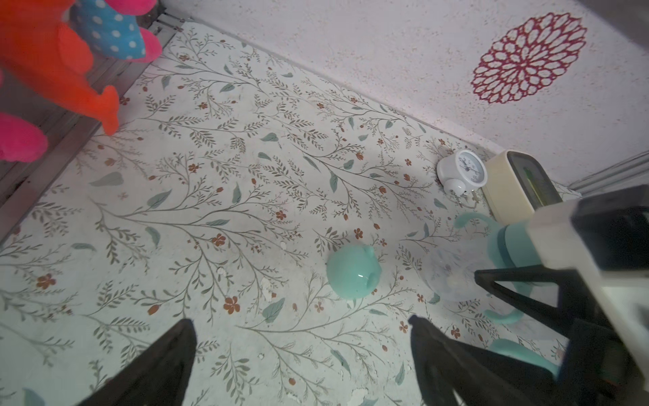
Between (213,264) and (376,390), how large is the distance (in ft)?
0.792

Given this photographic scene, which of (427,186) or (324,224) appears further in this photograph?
(427,186)

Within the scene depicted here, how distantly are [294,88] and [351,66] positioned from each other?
0.158 meters

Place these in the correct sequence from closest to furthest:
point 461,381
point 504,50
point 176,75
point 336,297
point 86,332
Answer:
point 461,381 < point 86,332 < point 336,297 < point 176,75 < point 504,50

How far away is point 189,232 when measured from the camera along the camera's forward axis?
0.283 m

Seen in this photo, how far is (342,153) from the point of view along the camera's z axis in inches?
16.35

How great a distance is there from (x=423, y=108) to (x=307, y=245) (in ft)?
1.529

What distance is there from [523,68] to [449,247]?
0.410 m

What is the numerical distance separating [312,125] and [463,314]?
1.266 feet

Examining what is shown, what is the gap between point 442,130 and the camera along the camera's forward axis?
0.556 m

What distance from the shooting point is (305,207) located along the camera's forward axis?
0.346 m

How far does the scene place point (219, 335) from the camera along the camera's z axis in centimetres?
24.8

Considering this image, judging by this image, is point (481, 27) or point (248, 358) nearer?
point (248, 358)

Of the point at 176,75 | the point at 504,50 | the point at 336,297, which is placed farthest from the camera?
the point at 504,50

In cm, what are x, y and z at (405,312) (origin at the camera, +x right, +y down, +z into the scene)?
(13.8, 15.0, 32.3)

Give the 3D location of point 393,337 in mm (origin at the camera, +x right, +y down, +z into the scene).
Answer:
(114, 172, 303)

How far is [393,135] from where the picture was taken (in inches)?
19.07

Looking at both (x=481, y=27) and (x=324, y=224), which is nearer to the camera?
(x=324, y=224)

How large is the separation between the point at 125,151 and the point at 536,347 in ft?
2.223

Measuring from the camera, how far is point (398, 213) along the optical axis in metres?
0.397

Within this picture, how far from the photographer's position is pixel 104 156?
0.952 feet

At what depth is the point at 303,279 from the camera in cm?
30.0

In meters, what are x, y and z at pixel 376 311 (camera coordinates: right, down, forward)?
(0.094, 0.143, 0.311)
